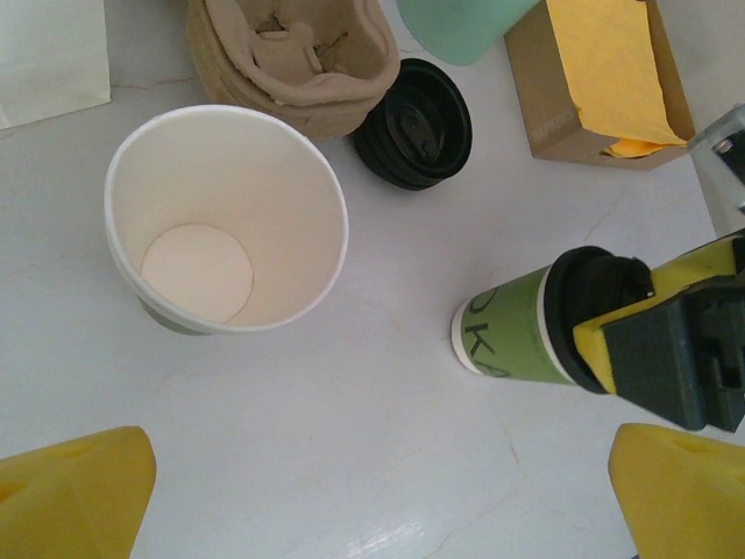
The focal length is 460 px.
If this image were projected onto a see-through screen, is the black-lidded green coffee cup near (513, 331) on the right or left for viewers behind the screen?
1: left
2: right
1
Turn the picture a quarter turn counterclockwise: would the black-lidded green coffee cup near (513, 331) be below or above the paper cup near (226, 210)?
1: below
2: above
2
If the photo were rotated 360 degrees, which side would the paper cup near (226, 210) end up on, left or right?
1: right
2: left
2
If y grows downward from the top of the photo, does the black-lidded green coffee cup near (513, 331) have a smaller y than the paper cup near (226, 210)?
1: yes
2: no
2
